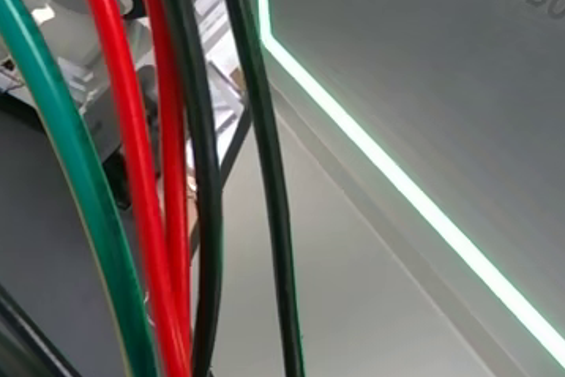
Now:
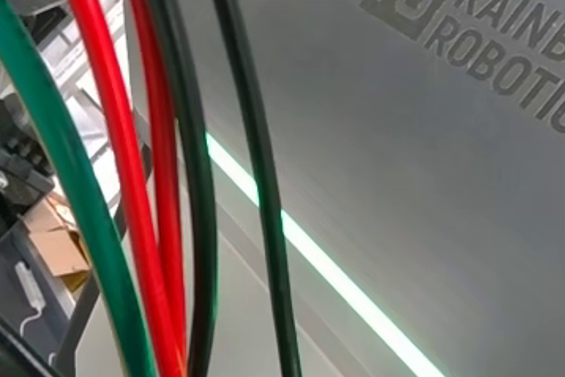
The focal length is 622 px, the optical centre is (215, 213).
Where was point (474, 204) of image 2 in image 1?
[525, 117]
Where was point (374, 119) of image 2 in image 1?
[444, 49]
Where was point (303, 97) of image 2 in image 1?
[385, 34]
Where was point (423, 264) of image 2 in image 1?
[480, 172]
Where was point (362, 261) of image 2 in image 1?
[428, 173]
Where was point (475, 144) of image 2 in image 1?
[529, 65]
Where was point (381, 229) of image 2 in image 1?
[445, 145]
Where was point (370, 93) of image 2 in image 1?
[441, 27]
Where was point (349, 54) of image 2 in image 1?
out of view
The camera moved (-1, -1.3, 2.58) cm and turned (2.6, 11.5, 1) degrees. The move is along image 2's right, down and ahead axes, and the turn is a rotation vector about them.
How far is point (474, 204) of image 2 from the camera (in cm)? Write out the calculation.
In image 1: (525, 117)
Lens distortion: small
With the camera's turn undone = (525, 117) rotated by (-2.6, -11.5, -1) degrees = (379, 148)
Shift in x = 379 − 474 = -95 px
Pixels from centre = 379 − 215 = 164 px
Depth = (focal length × move right − pixels from centre × move ahead) / shift = (622 × (-1) − 164 × 2.58) / (-95) = (-622 − 423.12) / (-95) = -1045.12 / (-95) = 11.0 cm
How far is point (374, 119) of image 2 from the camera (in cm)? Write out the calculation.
In image 1: (444, 49)
Lens distortion: small
With the camera's turn undone = (444, 49) rotated by (-2.6, -11.5, -1) degrees = (306, 84)
Shift in x = 306 − 374 = -68 px
Pixels from centre = 306 − 215 = 91 px
Depth = (focal length × move right − pixels from centre × move ahead) / shift = (622 × (-1) − 91 × 2.58) / (-68) = (-622 − 234.78) / (-68) = -856.78 / (-68) = 12.6 cm
